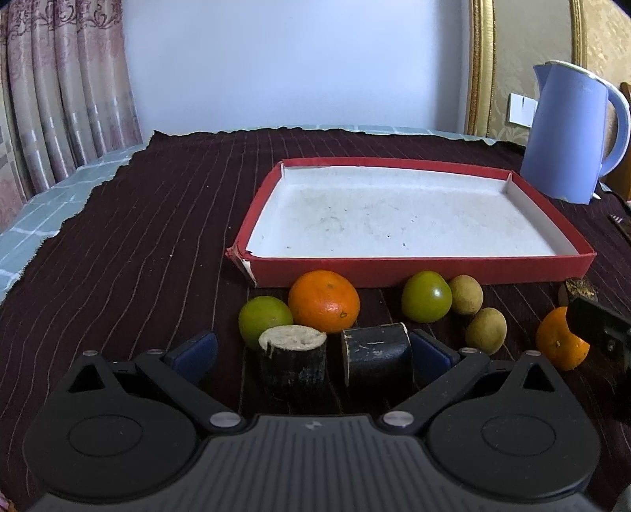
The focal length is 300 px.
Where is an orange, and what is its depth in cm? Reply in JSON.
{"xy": [323, 301], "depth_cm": 16.8}
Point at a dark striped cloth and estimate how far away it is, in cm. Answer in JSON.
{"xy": [134, 274], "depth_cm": 23.0}
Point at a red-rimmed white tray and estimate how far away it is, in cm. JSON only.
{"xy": [373, 221], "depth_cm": 28.5}
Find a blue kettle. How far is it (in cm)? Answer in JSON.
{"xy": [559, 175], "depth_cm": 32.5}
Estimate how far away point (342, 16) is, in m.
0.648
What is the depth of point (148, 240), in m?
0.275
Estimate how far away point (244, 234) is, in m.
0.219
